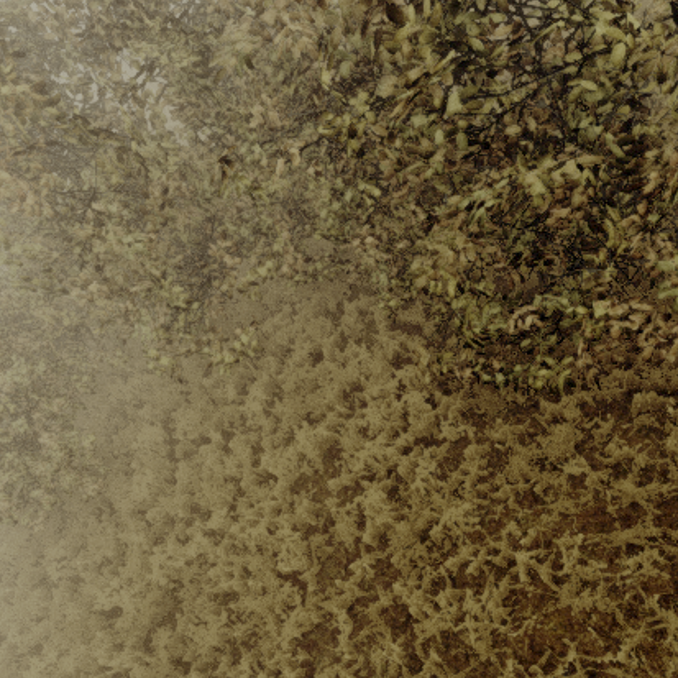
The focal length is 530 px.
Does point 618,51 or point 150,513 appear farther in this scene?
point 150,513

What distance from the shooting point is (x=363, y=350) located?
8465 mm

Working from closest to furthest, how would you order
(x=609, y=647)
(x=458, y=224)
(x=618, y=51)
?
(x=618, y=51), (x=458, y=224), (x=609, y=647)

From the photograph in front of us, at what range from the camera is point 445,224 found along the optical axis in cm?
470

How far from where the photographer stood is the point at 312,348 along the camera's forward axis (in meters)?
9.20

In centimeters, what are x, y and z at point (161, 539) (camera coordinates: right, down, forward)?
(-312, 353, 882)

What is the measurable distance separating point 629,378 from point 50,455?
9.06 meters

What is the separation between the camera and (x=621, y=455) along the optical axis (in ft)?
20.2

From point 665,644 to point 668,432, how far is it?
229cm

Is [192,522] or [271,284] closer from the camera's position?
[192,522]

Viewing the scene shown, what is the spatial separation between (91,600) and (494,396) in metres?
7.67

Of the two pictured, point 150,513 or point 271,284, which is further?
point 271,284

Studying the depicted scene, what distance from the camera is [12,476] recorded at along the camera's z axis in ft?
28.4

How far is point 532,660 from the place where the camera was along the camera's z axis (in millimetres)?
5451

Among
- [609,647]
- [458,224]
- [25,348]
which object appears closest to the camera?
[458,224]

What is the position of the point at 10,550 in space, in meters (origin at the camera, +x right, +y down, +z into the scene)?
(-6.40, 4.14, 9.67)

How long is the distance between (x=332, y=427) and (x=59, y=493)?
6509 mm

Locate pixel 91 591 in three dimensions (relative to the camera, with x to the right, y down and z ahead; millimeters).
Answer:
(-4169, 4258, 8323)

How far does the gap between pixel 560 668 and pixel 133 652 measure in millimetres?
6189

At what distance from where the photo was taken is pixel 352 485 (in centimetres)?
756

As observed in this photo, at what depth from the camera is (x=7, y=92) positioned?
17.3 ft

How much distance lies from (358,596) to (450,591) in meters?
1.17

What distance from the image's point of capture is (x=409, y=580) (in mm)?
6301
